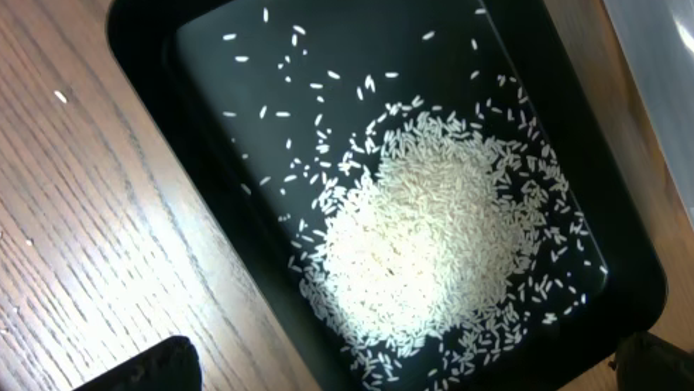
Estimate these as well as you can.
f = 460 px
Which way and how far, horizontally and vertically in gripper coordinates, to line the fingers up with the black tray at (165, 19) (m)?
0.114 m to the left, 0.053 m up

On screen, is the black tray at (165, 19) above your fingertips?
yes

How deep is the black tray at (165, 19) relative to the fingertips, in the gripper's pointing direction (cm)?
16.1 cm

